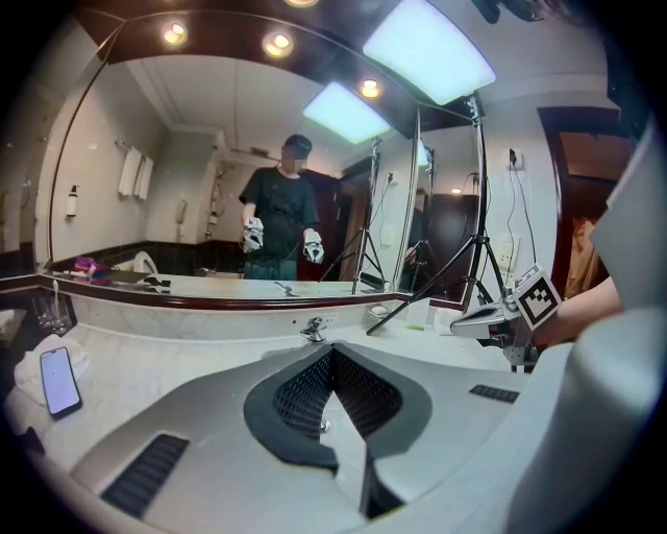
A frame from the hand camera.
The faucet located at (313, 331) and pixel (222, 146) are 206.4 cm apart.
The Euclidean distance from pixel (256, 261) to pixel (438, 186) measures 126.1 cm.
Looking through the camera, the faucet located at (313, 331) is about 37.2 cm away.
The z-distance from the camera to pixel (271, 306) is 41.3 cm.
From the lens, pixel (271, 338) is about 43.2 cm away.
